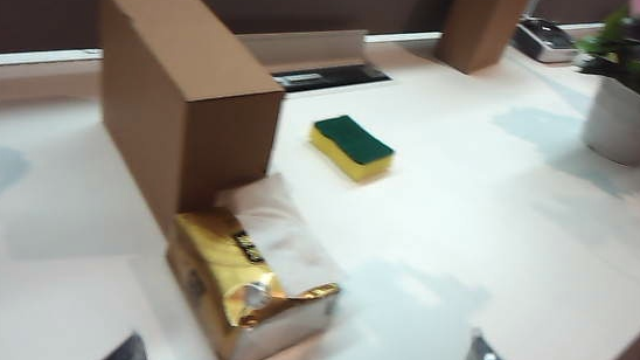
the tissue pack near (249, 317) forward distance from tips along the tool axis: 227 mm
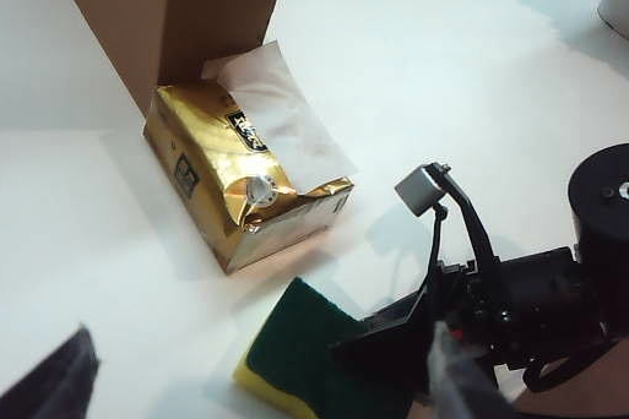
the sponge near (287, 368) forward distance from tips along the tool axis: 155 mm
